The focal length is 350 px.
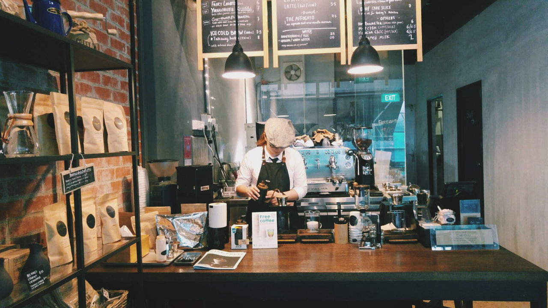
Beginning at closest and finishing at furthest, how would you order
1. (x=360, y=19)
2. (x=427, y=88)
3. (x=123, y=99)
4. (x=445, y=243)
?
(x=445, y=243) < (x=123, y=99) < (x=360, y=19) < (x=427, y=88)

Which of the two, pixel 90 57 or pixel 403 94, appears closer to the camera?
pixel 90 57

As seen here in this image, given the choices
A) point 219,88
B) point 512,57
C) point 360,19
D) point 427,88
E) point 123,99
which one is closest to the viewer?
point 123,99

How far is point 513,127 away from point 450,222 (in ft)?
8.70

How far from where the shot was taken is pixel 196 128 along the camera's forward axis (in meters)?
3.88

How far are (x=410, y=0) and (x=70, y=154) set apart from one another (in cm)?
324

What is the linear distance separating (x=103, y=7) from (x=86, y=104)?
3.76 feet

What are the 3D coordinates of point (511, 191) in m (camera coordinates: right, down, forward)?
(2.78, 0.44, 4.10)

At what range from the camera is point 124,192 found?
101 inches

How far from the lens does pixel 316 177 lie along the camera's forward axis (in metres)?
4.00

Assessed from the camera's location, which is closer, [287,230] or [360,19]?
[287,230]

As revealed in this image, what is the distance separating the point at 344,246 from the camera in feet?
7.07

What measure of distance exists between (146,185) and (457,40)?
5.38 metres

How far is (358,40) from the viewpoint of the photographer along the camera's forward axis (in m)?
3.44

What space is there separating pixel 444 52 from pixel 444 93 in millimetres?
734

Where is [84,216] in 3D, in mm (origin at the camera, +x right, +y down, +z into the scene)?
(-854, 280, 1581)

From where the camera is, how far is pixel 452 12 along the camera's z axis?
5.92 meters

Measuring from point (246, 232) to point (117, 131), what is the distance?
947 mm

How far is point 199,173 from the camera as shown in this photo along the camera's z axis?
9.32 ft

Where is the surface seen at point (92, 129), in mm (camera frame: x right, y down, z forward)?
(-804, -107, 1560)

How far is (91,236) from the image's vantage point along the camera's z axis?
1606 mm

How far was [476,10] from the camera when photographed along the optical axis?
495 centimetres

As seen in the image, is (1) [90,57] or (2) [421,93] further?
(2) [421,93]
